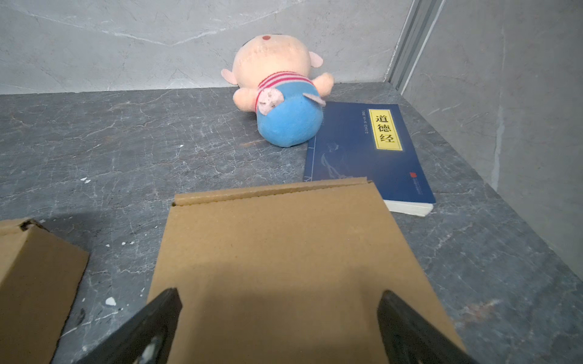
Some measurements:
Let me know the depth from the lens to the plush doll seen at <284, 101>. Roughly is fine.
23cm
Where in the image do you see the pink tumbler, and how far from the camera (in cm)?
This photo doesn't show any pink tumbler.
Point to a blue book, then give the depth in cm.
<366, 151>, 25cm
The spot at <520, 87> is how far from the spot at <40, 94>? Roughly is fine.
73cm
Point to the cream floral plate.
There isn't a cream floral plate in this view.
